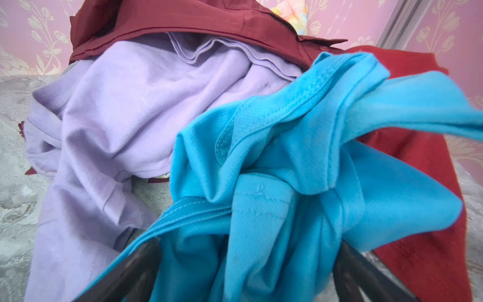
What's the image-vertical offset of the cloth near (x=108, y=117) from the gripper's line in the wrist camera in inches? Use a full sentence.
In the gripper frame, the vertical correction needed to align with the cloth near (x=108, y=117) is 1.7 in up.
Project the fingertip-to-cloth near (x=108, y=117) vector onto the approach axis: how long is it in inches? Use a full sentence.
The forward offset of the cloth near (x=108, y=117) from the gripper's fingertips along the gripper's axis is 3.3 in.
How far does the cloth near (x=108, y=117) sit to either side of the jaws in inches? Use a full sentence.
The TCP must translate sideways to align with the cloth near (x=108, y=117), by 4.6 in to the left.
